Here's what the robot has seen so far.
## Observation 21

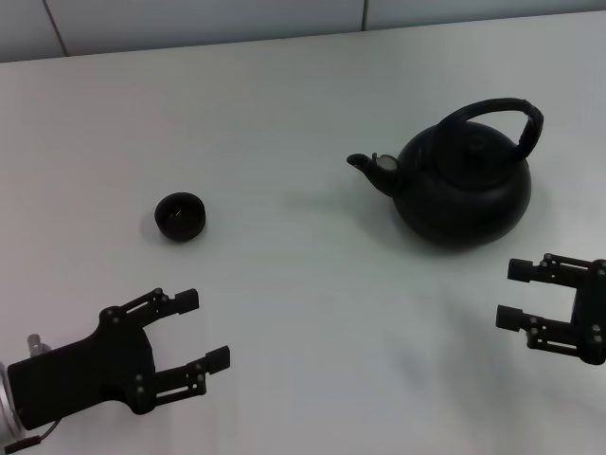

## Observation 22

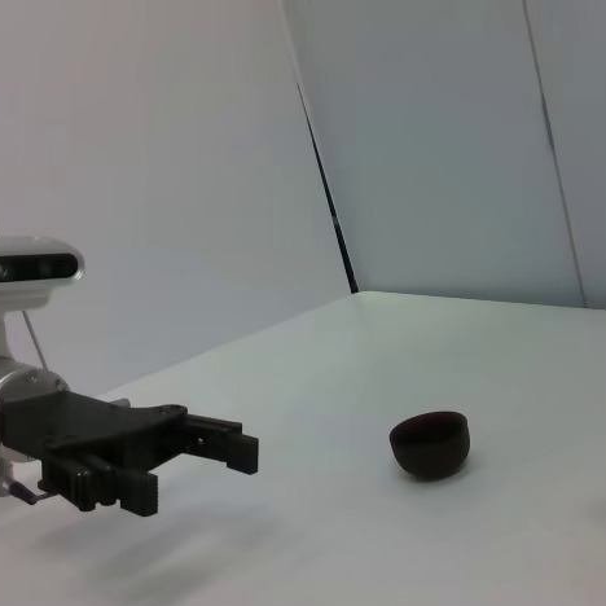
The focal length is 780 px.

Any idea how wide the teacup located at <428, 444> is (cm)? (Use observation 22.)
4.9 centimeters.

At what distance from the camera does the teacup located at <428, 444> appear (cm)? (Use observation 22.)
49.5 centimeters.

